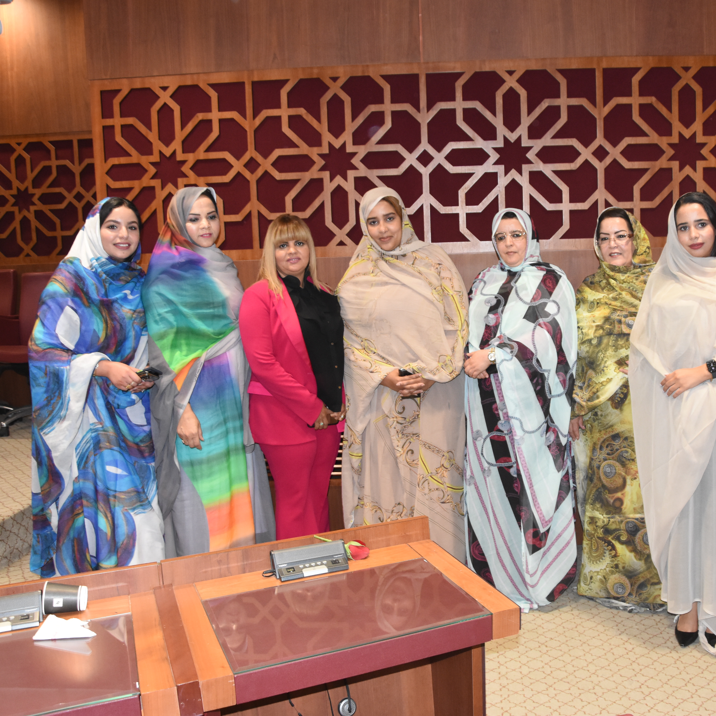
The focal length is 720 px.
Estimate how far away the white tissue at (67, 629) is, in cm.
140.4
